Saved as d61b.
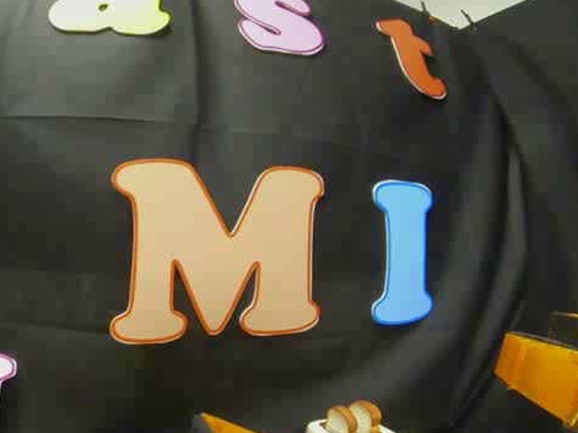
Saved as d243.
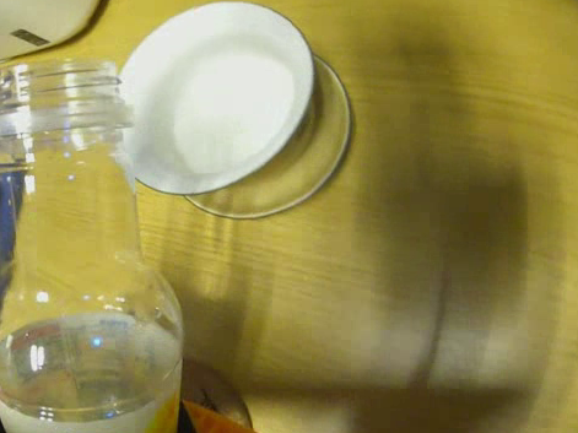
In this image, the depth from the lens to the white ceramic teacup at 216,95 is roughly 15.9cm.
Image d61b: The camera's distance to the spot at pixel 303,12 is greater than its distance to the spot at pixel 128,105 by 29.0cm.
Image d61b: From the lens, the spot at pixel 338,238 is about 69.7cm away.
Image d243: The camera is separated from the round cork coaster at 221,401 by 15.2cm.
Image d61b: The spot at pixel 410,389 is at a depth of 67.0cm.
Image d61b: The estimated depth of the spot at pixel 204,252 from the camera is 57.6cm.
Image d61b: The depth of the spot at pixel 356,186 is 74.2cm.
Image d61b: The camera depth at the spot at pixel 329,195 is 70.8cm.
